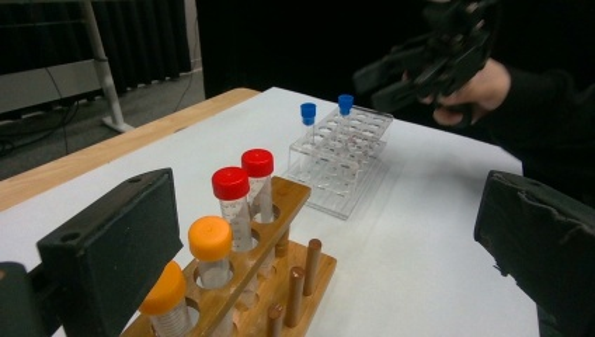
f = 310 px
So which is further, the blue cap at column 309, row 107 or the wooden tube rack at column 214, row 302? Return JSON. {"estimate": "blue cap"}
Hey, how wide's the orange-capped tube at column 209, row 232, in millimeters? Return JSON. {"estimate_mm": 16}
What is the distance between the camera and the orange-capped tube at column 209, row 232, in millimeters? Return JSON. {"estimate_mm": 147}
